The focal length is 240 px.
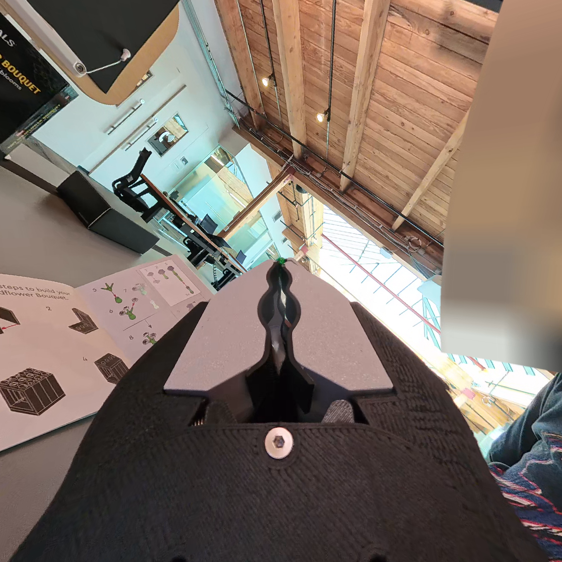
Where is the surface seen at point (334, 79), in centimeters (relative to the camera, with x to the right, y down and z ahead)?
(71.4, -271.4, 317.0)

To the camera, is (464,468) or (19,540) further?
(19,540)

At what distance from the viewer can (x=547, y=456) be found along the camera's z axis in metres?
0.14

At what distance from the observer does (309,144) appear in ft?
15.38

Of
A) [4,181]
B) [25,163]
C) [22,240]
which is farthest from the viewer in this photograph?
[25,163]

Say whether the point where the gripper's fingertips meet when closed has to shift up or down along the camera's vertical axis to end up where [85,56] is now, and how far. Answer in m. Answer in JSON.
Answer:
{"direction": "up", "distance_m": 0.312}

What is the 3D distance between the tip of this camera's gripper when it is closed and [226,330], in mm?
70

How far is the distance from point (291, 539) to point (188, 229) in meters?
2.72

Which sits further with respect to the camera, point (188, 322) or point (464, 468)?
point (188, 322)

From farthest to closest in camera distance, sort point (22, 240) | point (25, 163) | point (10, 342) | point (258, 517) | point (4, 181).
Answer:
1. point (25, 163)
2. point (4, 181)
3. point (22, 240)
4. point (10, 342)
5. point (258, 517)

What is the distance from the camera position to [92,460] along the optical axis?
50 mm

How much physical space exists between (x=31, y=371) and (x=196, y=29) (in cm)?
533.6

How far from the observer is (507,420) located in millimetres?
4490

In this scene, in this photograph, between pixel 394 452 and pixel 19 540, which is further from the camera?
pixel 19 540

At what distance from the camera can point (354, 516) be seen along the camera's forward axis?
0.131 ft

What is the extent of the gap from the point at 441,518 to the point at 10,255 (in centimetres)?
29.2

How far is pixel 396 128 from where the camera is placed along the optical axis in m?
3.03

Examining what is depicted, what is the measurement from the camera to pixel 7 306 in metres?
0.15

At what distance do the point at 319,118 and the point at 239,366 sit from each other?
14.075 feet

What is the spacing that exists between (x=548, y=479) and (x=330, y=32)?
400.4 cm

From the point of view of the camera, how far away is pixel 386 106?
290.6cm

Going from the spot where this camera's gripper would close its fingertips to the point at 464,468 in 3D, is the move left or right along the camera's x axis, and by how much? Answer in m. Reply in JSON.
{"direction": "right", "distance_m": 0.038}

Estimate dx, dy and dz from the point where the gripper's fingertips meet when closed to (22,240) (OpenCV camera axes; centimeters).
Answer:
(-23.5, -2.7, 7.2)

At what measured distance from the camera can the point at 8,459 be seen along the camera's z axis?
0.10 meters

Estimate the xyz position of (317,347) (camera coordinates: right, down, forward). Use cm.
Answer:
(1.2, 2.1, 7.6)

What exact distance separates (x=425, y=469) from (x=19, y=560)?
7.2 cm

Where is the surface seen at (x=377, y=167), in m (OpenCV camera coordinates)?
(1.551, -1.823, 3.780)
